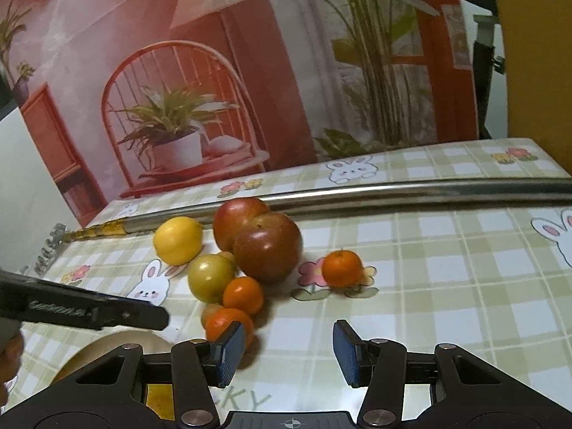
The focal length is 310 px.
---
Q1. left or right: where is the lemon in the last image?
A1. Left

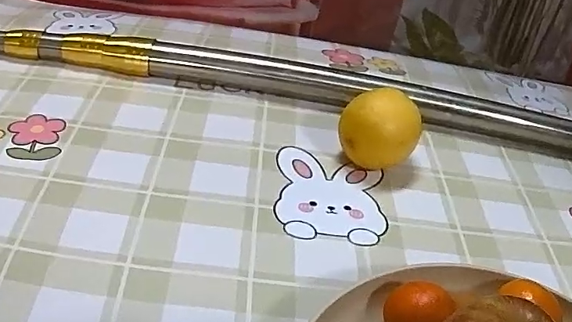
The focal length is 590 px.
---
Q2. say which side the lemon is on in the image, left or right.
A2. Right

